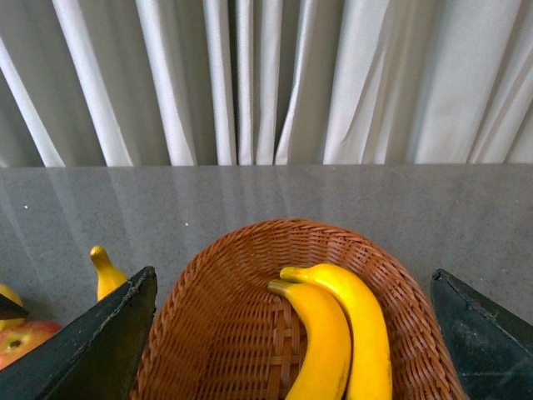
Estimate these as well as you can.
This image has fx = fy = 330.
wrist image vertical delta from the gripper's centerline to the basket at (x=216, y=333) (cm; positive means up)	-21.4
the basket at (x=216, y=333) L-R distance from jaws (cm; use signs: + is right)	-5.9
approach-axis distance from the fingertips to the basket at (x=216, y=333) (cm)	15.0
